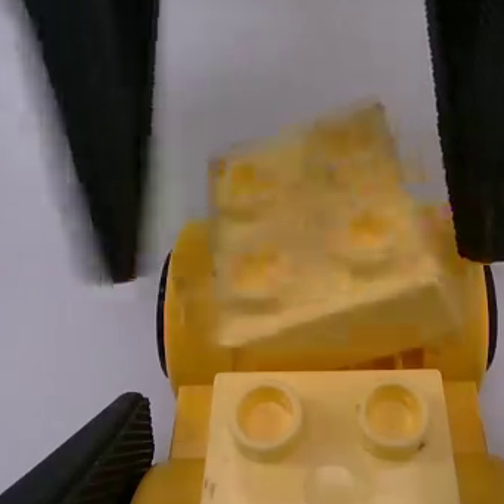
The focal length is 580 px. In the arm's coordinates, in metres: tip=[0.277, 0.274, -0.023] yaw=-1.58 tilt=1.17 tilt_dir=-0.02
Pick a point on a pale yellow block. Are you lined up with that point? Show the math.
Pale yellow block: at (323, 457)
Where the gripper would land if it went straight down: (331, 425)
Gap right in the picture ≈ -0.001 m
Gap up in the picture ≈ -0.013 m
Picture right, in the arm's axes = (cos(yaw), sin(yaw)) = (cos(-1.58), sin(-1.58)) = (-0.009, -1.000)
Picture up, in the arm's axes = (-sin(yaw), cos(yaw)) = (1.000, -0.009)
Move = gap right * picture right + gap up * picture up = -0.001 * (-0.009, -1.000) + (-0.013) * (1.000, -0.009) = (-0.013, 0.001) m
New position = tip + move = (0.277, 0.274) + (-0.013, 0.001) = (0.264, 0.275) m
Distance to move = sqrt((-0.013)^2 + 0.001^2) = 0.013 m
Lined up (within 0.02 m)? 0.013 < 0.02, so yes
